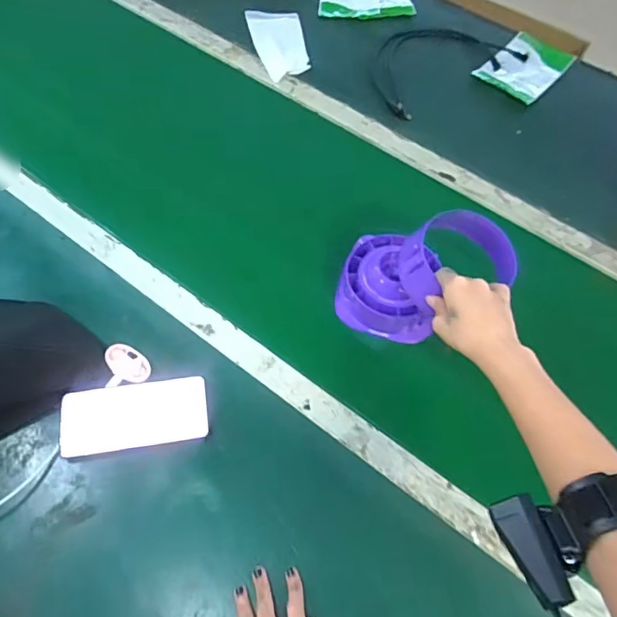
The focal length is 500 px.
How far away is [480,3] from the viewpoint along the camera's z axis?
4.672 feet

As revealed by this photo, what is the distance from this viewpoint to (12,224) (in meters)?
0.709

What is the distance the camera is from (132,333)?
0.638 m

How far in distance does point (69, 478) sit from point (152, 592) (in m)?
0.151

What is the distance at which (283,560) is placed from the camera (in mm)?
519

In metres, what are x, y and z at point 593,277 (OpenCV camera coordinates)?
(0.433, -0.046, 0.766)

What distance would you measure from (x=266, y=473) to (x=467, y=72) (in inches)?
32.19

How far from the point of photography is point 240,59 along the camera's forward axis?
943mm

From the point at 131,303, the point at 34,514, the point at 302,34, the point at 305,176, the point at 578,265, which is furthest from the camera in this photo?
the point at 302,34

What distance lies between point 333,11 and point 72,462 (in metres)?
0.956

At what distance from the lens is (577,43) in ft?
4.755

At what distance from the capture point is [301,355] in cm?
86.9

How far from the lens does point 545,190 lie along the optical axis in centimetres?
87.3

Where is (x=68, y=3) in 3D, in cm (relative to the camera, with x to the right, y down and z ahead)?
(-45.1, -57.2, 94.7)

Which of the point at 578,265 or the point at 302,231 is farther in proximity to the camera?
the point at 302,231

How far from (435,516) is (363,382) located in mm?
312

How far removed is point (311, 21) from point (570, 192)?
59.4cm

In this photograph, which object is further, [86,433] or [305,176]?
[305,176]

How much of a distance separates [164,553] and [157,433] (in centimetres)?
12.7

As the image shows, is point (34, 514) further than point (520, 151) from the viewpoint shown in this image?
No

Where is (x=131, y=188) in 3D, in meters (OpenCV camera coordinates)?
(-0.290, -0.197, 0.826)

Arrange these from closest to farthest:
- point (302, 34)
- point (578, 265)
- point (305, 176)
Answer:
point (578, 265) < point (305, 176) < point (302, 34)

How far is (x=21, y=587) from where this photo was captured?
493 mm
